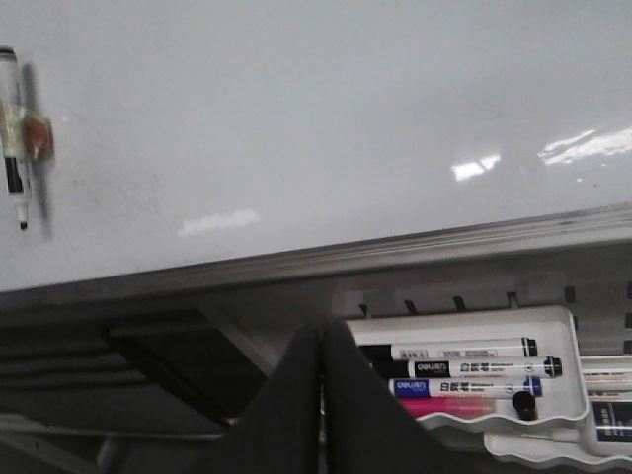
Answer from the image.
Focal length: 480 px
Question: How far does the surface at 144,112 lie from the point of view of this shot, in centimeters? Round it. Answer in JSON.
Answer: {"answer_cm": 34}

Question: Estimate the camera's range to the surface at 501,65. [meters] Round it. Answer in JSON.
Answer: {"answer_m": 0.25}

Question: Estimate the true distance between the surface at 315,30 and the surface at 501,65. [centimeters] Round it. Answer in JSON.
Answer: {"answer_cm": 11}

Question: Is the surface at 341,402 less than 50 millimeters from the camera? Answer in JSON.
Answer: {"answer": false}

